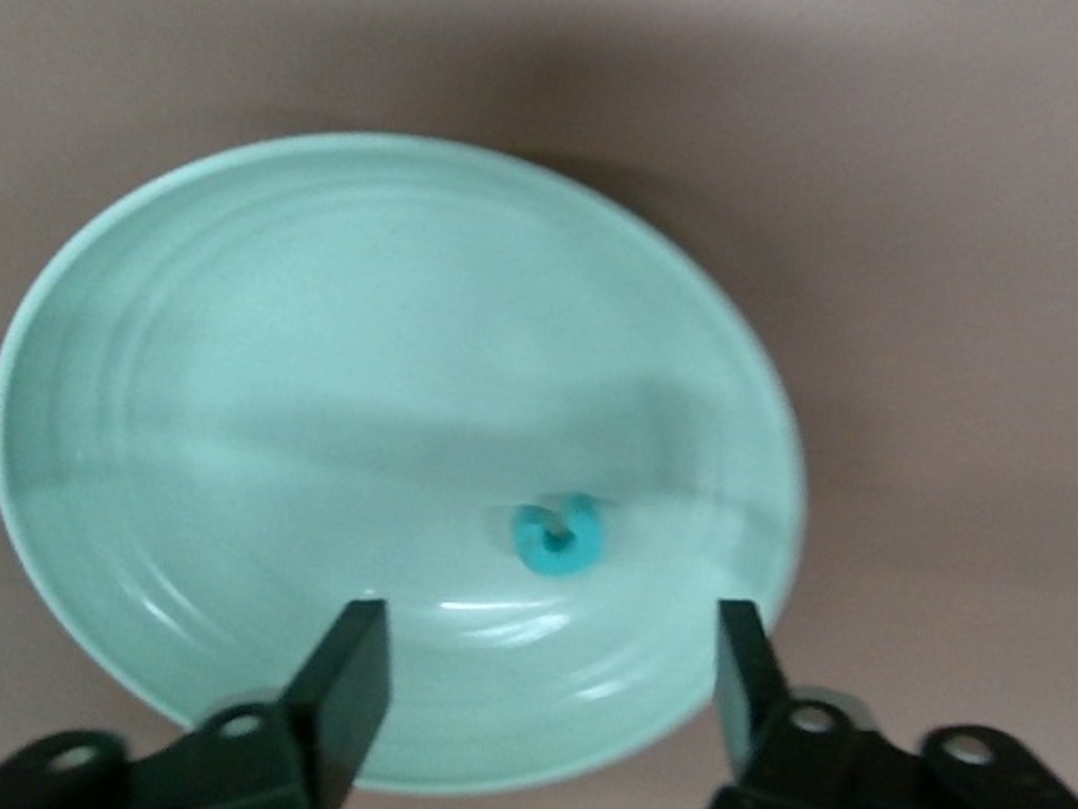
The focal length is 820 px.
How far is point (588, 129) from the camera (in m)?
0.193
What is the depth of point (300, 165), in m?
0.181
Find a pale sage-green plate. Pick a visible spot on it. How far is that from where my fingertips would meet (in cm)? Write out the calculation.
Where the fingertips would meet: at (551, 635), depth: about 16.4 cm
Pale sage-green plate: at (238, 382), depth: about 21.6 cm
Forward = object depth - fingertip depth = 21.6 - 16.4 = 5.2 cm
Right of the fingertips: about -8.6 cm
Down from the fingertips: about -4.8 cm
Distance = sqrt(forward^2 + right^2 + down^2) = sqrt(5.2^2 + (-8.6)^2 + (-4.8)^2) = 11.1 cm
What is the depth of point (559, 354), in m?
0.213
